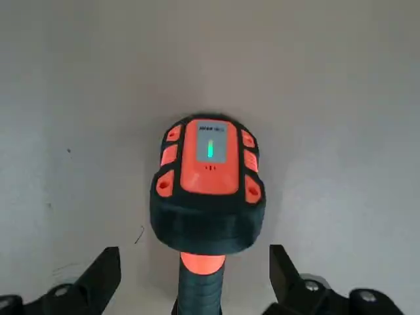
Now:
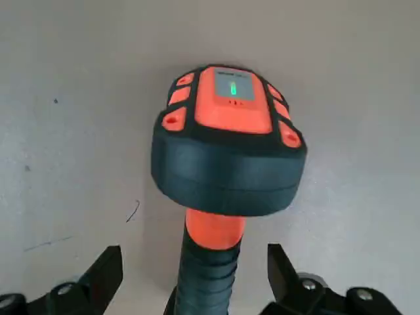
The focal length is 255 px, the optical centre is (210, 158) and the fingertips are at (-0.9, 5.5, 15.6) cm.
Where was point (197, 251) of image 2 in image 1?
[190, 277]
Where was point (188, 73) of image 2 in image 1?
[177, 125]
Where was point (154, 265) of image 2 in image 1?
[159, 278]
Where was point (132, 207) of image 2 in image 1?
[138, 232]
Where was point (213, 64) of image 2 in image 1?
[197, 114]
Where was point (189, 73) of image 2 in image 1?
[177, 125]
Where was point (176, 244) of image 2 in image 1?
[176, 264]
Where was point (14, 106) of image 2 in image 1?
[35, 159]
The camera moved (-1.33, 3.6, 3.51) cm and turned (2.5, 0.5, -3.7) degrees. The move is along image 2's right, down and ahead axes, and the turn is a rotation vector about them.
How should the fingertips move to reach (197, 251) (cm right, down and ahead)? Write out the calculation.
In image 1: (190, 277)
Lens distortion: small
Without the rotation = (190, 277) rotated by (-2.5, -0.5, 3.7) degrees = (179, 289)
Parallax in y = 289 - 251 = 38 px
Pixels from centre = 289 - 158 = 131 px
Depth = (focal length · move down - pixels from centre · move ahead) / parallax = (255 · 3.6 - 131 · 3.51) / 38 = (918 - 459.81) / 38 = 458.19 / 38 = 12.1 cm
Right of the camera = (x - centre x) · depth / focal length = (197 - 210) · 12.1 / 255 = -0.6 cm
Down from the camera = (y - centre y) · depth / focal length = (251 - 158) · 12.1 / 255 = 4.4 cm
Offset = (right, down, depth) - fingertips = (-0.6, 4.4, 12.1) - (-0.9, 5.5, 15.6) = (0.3, -1.1, -3.5) cm
Between the fingers? maybe
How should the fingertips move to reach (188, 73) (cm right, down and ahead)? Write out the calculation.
In image 1: (177, 125)
Lens distortion: small
Without the rotation = (177, 125) rotated by (-2.5, -0.5, 3.7) degrees = (177, 134)
Parallax in y = 134 - 73 = 61 px
Pixels from centre = 134 - 158 = -24 px
Depth = (focal length · move down - pixels from centre · move ahead) / parallax = (255 · 3.6 - (-24) · 3.51) / 61 = (918 - (-84.24)) / 61 = 1002.24 / 61 = 16.4 cm
Right of the camera = (x - centre x) · depth / focal length = (188 - 210) · 16.4 / 255 = -1.4 cm
Down from the camera = (y - centre y) · depth / focal length = (73 - 158) · 16.4 / 255 = -5.5 cm
Offset = (right, down, depth) - fingertips = (-1.4, -5.5, 16.4) - (-0.9, 5.5, 15.6) = (-0.5, -11.0, 0.8) cm
Between the fingers? no
